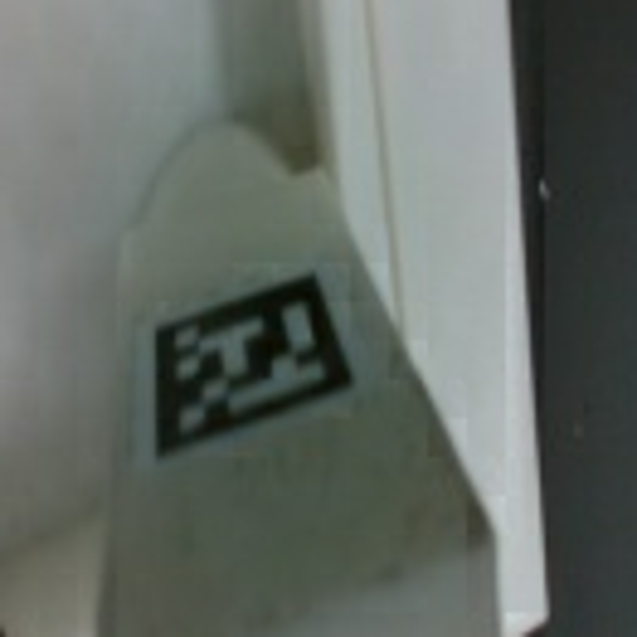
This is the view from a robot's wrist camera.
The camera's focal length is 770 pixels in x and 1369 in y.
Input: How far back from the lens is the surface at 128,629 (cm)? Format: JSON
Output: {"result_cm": 6.1}
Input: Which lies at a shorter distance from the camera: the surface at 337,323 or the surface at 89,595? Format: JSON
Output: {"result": "surface at 337,323"}
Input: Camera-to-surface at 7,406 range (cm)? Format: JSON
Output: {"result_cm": 14.2}
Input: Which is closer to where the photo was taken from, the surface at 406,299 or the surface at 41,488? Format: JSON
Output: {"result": "surface at 406,299"}
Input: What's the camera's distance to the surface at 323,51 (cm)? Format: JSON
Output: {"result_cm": 11.5}
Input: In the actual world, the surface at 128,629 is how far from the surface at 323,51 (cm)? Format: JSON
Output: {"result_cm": 6.8}
